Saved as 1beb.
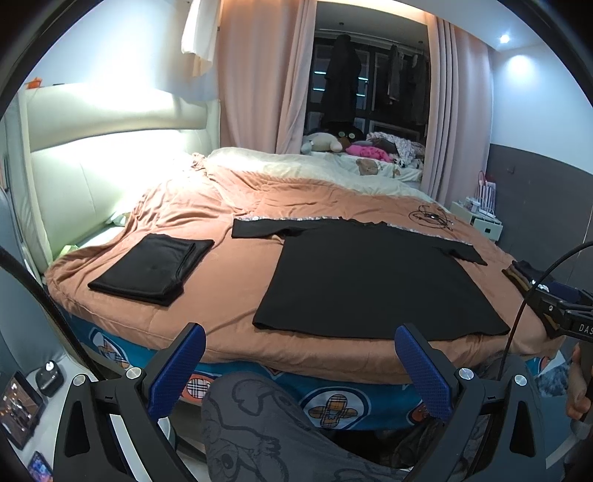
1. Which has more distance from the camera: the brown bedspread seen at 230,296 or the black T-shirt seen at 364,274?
the black T-shirt
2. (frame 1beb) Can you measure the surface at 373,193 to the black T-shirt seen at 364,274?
89 centimeters
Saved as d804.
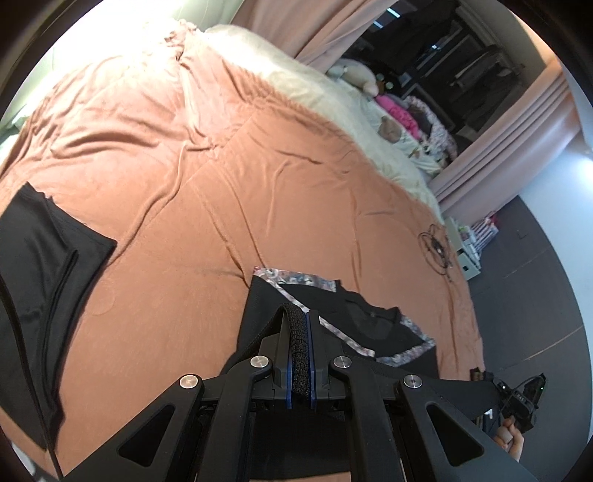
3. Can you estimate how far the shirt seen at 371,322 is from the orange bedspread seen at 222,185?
39 centimeters
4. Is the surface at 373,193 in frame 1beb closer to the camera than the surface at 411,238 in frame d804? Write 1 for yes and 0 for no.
0
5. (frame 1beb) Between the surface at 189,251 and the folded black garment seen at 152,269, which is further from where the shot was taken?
the surface at 189,251
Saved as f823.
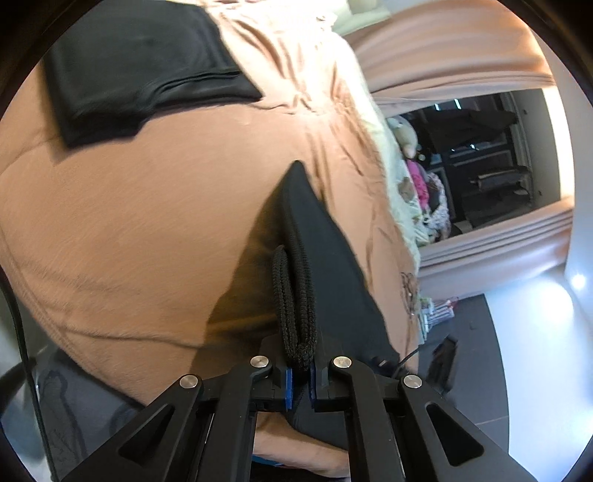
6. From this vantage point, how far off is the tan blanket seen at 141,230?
14 centimeters
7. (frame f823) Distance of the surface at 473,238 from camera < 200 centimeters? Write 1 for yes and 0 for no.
1
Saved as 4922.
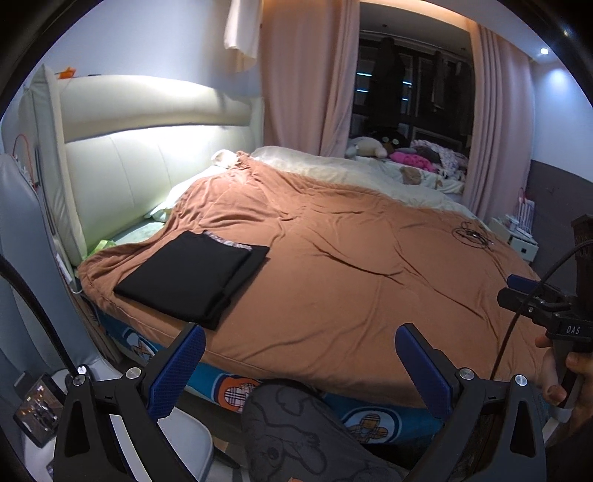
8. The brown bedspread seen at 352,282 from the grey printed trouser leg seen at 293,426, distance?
37 centimeters
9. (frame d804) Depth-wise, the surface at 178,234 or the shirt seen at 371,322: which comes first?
the surface at 178,234
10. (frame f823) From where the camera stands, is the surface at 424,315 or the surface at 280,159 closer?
the surface at 280,159
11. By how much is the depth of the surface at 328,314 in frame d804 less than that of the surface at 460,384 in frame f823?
86 centimeters
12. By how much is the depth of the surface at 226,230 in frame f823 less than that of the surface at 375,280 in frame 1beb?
26 centimeters
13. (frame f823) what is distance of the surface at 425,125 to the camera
151 centimeters
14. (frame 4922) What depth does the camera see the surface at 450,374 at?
6 centimeters
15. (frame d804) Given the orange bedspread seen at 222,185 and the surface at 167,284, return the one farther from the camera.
the orange bedspread seen at 222,185
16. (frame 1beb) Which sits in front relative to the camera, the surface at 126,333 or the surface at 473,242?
the surface at 126,333
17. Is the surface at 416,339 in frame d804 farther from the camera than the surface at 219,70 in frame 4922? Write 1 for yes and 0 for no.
0
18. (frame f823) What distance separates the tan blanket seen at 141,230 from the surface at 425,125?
215 centimeters
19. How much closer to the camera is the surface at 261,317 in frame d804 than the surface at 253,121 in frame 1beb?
127 centimeters
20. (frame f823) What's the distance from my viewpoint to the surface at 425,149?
174 centimeters
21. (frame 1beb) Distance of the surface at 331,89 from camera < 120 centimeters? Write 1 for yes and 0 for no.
0
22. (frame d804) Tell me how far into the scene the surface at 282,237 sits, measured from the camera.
41 centimeters
